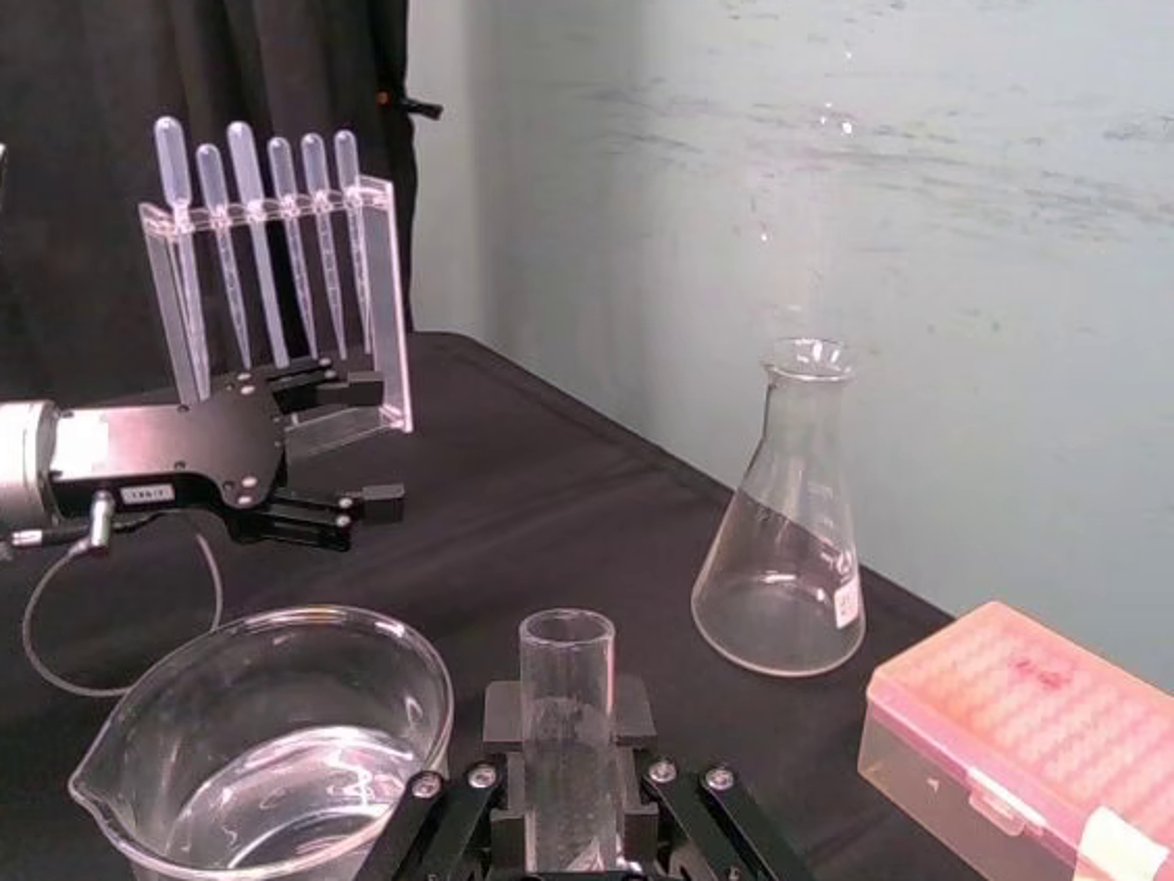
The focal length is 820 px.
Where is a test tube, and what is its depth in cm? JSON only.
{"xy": [565, 829], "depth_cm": 14.7}
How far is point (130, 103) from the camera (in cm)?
100.6
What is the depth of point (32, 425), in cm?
34.4
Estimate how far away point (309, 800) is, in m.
0.27
